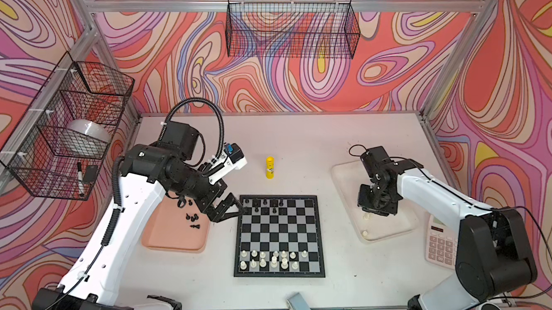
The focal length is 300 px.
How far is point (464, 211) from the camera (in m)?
0.50
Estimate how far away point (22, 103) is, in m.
0.69
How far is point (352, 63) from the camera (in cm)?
112.7
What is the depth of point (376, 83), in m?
1.18
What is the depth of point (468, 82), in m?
1.05
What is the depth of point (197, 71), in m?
1.12
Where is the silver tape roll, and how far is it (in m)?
(89, 128), 0.753 m
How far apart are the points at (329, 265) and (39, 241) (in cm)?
75.0
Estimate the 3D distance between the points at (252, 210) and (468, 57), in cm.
88.6
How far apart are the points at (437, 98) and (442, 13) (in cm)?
35.0
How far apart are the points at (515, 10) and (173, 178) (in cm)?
99.3
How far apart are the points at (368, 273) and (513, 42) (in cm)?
75.4
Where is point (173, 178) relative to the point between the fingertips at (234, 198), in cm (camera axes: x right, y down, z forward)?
-8.1, -7.1, -19.3
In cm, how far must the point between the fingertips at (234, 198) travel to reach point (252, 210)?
24.4
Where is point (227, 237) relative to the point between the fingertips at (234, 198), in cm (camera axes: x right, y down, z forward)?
-4.1, 15.2, 20.3
